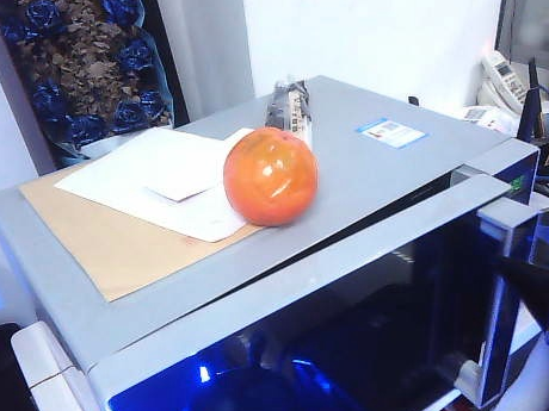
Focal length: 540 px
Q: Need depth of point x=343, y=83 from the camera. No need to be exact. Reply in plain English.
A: The camera is 709 millimetres from point x=343, y=83.
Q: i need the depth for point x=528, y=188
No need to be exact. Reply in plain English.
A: Looks like 545 millimetres.
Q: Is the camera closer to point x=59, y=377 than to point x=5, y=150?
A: yes
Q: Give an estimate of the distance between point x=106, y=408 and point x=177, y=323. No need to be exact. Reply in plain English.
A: 68 millimetres or so.
